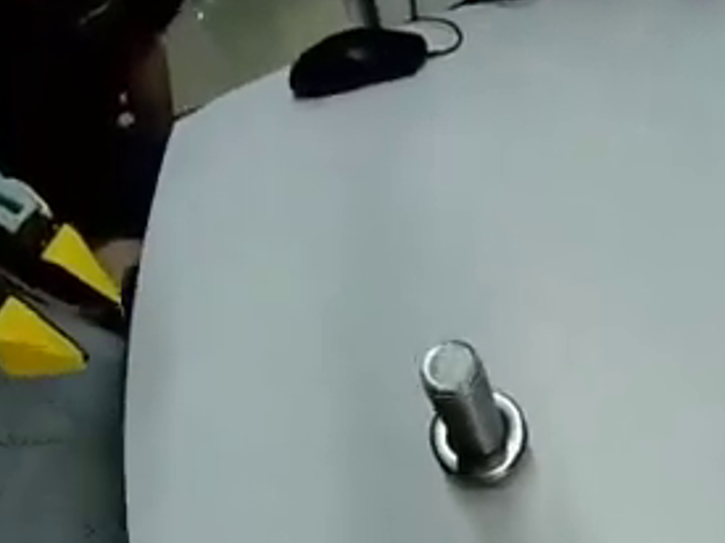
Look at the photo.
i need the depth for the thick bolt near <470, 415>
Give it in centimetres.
16.5
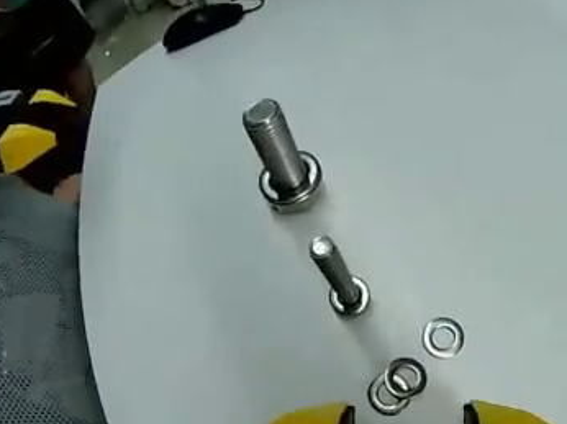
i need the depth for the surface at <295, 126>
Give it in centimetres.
24.6
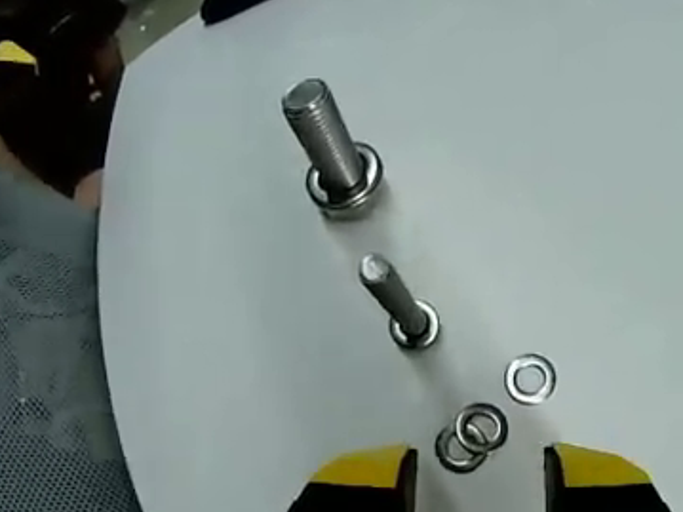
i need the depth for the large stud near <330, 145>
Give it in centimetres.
15.6
